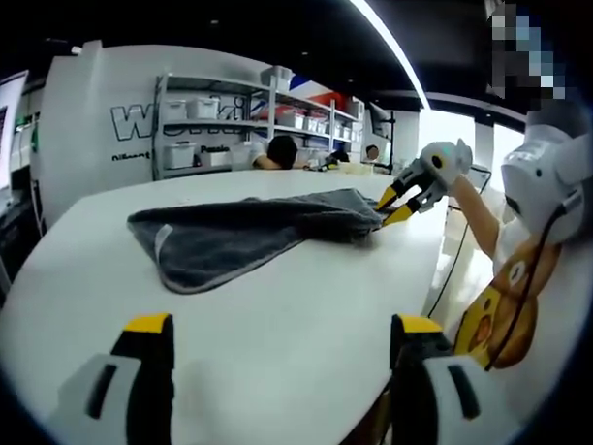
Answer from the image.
The spot at pixel 311,377 — depth? I need it in centimeters. A rough figure will do.
=> 12
Let me know the depth of the spot at pixel 423,226. I need it in centimeters. A rough figure will do.
=> 47
Which of the spot at pixel 200,137 or the spot at pixel 157,121 is the shorter distance from the camera?
=> spot at pixel 157,121
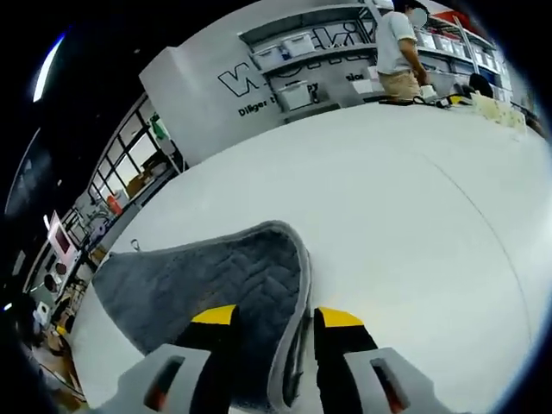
The spot at pixel 341,302 — depth? I need it in centimeters. A rough figure will do.
=> 12
Let me know the depth of the spot at pixel 423,167. I need it in centimeters. A rough figure will do.
=> 19
Which of the spot at pixel 200,139 or the spot at pixel 215,101 is the shorter distance from the camera?
=> spot at pixel 215,101
